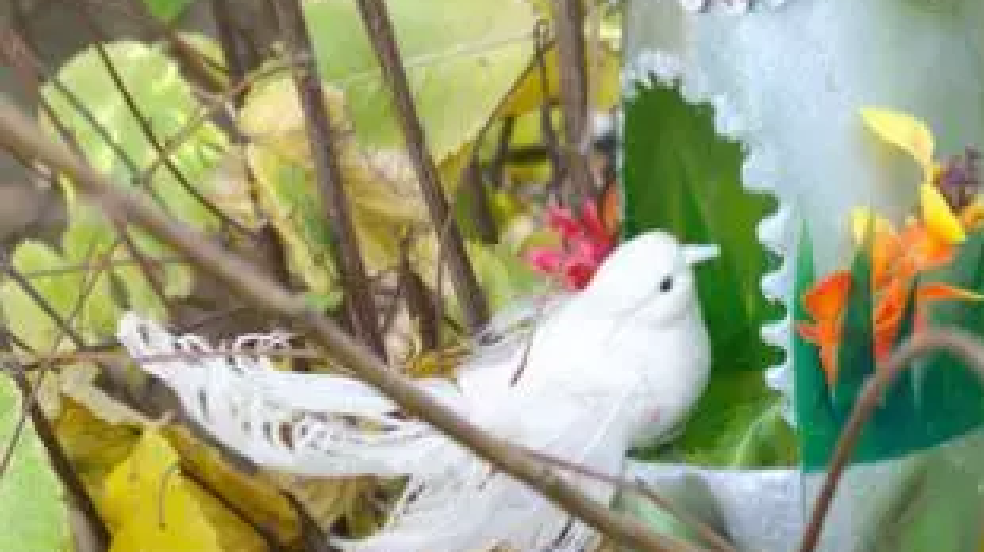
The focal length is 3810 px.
Input: Width of the white bird figurine seen at x=506, y=385 please.
A: 0.9 in B: 0.3 in C: 1.7 in D: 0.5 in
Output: C
